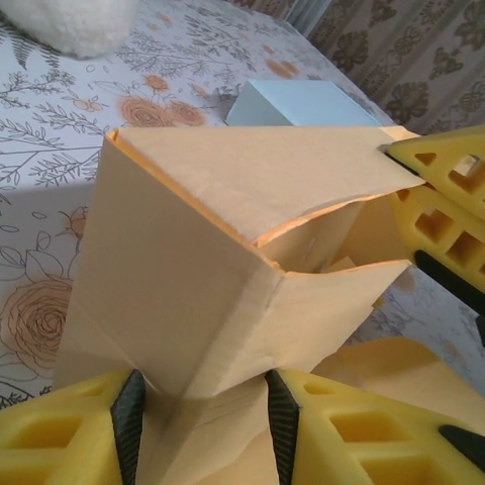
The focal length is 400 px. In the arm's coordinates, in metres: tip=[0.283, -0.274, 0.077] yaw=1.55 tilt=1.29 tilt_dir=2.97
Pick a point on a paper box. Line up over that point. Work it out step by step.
Paper box: pixel (243, 247)
Spot straight below the gripper: (206, 387)
Gap right in the image ≈ -0.016 m (measured in the arm's xy plane; from this camera angle, the point appears right of the landing spot)
Gap up in the image ≈ 0.003 m
Image right, in the arm's axes = (cos(yaw), sin(yaw)) = (cos(1.55), sin(1.55)) = (0.021, 1.000)
Image up, in the arm's axes = (-sin(yaw), cos(yaw)) = (-1.000, 0.021)
Move = gap right × image right + gap up × image up = -0.016 × (0.021, 1.000) + 0.003 × (-1.000, 0.021) = (-0.003, -0.016) m
Target = tip + move = (0.283, -0.274) + (-0.003, -0.016) = (0.280, -0.290) m
Distance to move = √((-0.003)² + (-0.016)²) = 0.016 m
Already lined up (within 0.02 m)? 0.016 < 0.02, so yes
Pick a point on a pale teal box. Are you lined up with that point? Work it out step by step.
Pale teal box: pixel (270, 101)
Spot straight below the gripper: (206, 387)
Gap right in the image ≈ 0.064 m
Gap up in the image ≈ 0.242 m
Image right, in the arm's axes = (cos(yaw), sin(yaw)) = (cos(1.55), sin(1.55)) = (0.021, 1.000)
Image up, in the arm's axes = (-sin(yaw), cos(yaw)) = (-1.000, 0.021)
Move = gap right × image right + gap up × image up = 0.064 × (0.021, 1.000) + 0.242 × (-1.000, 0.021) = (-0.241, 0.069) m
Target = tip + move = (0.283, -0.274) + (-0.241, 0.069) = (0.042, -0.205) m
Distance to move = √((-0.241)² + 0.069²) = 0.251 m
Lined up (within 0.02 m)? 0.251 ≥ 0.02, so no
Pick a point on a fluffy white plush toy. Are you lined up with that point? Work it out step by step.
Fluffy white plush toy: pixel (79, 27)
Spot straight below the gripper: (206, 387)
Gap right in the image ≈ -0.076 m
Gap up in the image ≈ 0.225 m
Image right, in the arm's axes = (cos(yaw), sin(yaw)) = (cos(1.55), sin(1.55)) = (0.021, 1.000)
Image up, in the arm's axes = (-sin(yaw), cos(yaw)) = (-1.000, 0.021)
Move = gap right × image right + gap up × image up = -0.076 × (0.021, 1.000) + 0.225 × (-1.000, 0.021) = (-0.227, -0.071) m
Target = tip + move = (0.283, -0.274) + (-0.227, -0.071) = (0.056, -0.345) m
Distance to move = √((-0.227)² + (-0.071)²) = 0.238 m
Lined up (within 0.02 m)? 0.238 ≥ 0.02, so no
